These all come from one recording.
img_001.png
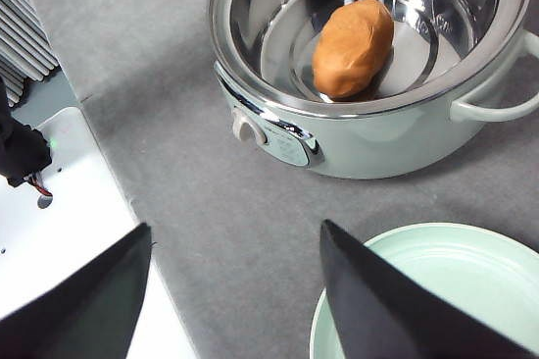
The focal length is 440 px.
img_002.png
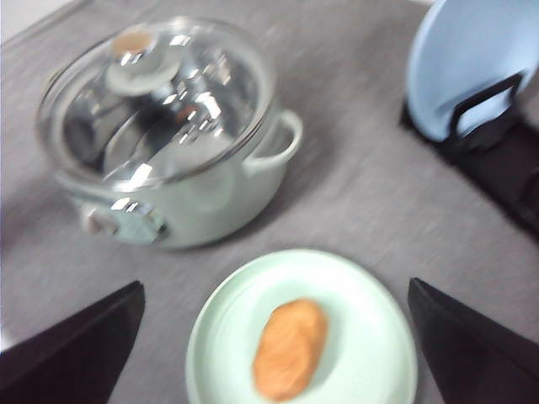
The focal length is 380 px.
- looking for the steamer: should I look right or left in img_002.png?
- left
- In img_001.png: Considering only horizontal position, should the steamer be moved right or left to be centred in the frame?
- left
